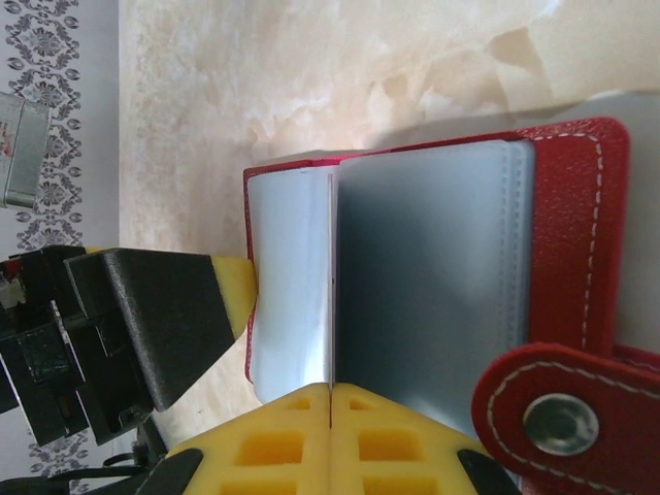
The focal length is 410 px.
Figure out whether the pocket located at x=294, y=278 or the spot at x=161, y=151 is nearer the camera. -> the pocket located at x=294, y=278
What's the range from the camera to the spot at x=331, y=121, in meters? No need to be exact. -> ~0.15 meters
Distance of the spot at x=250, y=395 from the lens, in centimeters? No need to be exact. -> ~21 centimeters
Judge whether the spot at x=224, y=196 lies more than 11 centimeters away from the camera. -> yes
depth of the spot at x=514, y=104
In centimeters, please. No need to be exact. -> ~9 centimeters
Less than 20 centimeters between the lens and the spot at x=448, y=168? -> yes
